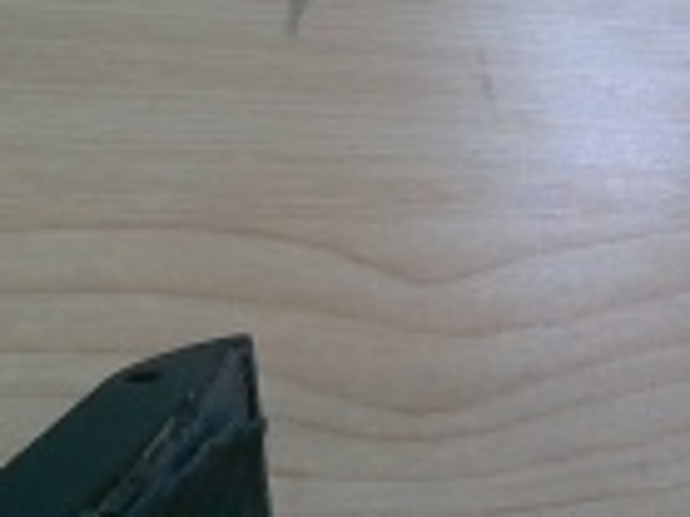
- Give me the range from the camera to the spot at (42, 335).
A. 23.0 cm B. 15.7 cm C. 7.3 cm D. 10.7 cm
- B
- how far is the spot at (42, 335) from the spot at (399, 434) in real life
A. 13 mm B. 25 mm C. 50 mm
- C
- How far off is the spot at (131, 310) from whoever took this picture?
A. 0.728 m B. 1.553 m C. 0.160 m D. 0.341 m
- C
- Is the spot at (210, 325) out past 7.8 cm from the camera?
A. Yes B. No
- A
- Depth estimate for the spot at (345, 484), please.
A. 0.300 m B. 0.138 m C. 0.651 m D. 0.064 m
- B
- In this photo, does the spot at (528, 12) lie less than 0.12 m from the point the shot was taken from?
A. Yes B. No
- B
